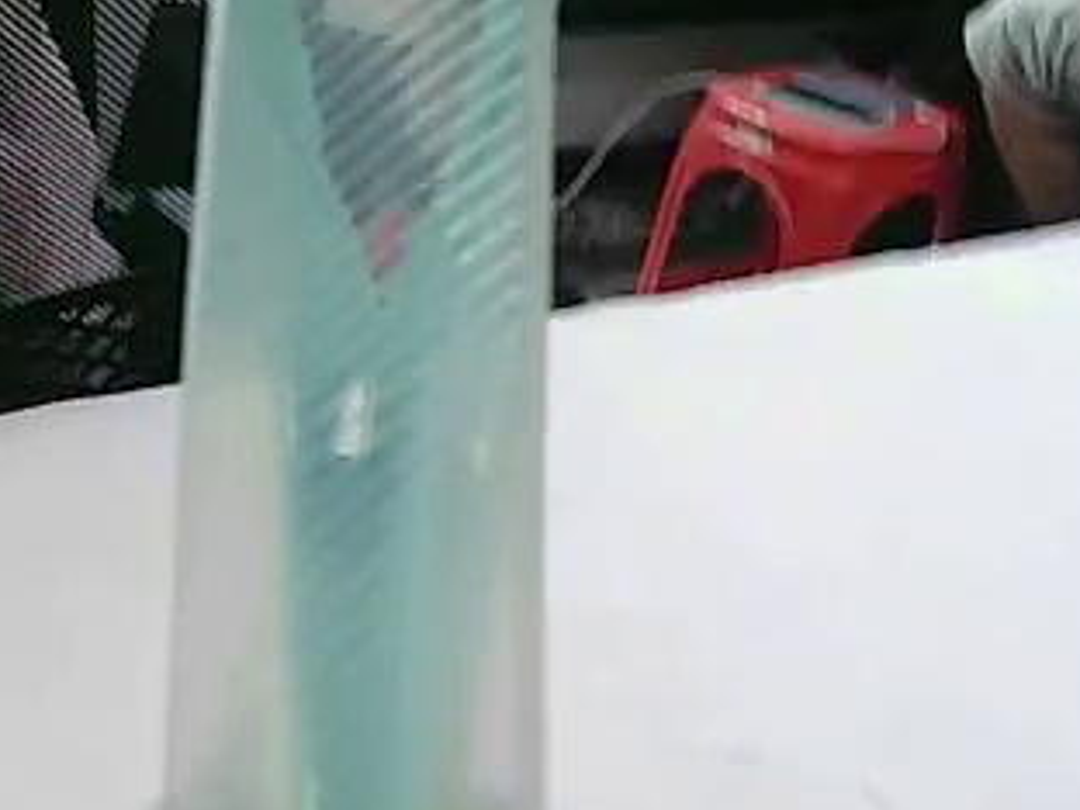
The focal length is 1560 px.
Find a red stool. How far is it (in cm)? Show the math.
Location: (808, 164)
Edge pixels: (665, 190), (961, 135)
Size in pixels = √((961 − 665)² + (190 − 135)²) = 301 px
Physical size ≈ 35.2 cm
Depth = focal length × physical size / size in pixels = 1560 × 35.2 / 301 = 182.4 cm
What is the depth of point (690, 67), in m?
2.096
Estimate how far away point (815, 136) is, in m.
1.686
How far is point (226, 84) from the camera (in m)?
0.151
